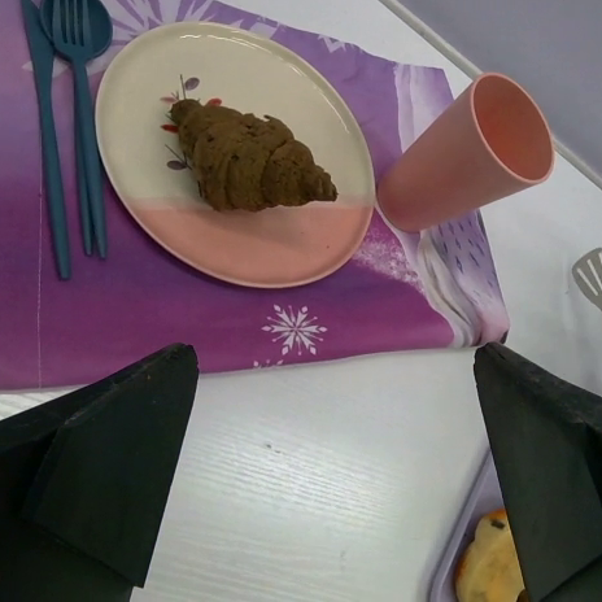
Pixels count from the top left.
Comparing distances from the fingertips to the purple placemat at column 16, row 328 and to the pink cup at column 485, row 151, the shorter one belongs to the purple placemat.
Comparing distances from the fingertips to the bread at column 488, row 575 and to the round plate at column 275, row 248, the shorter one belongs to the round plate.
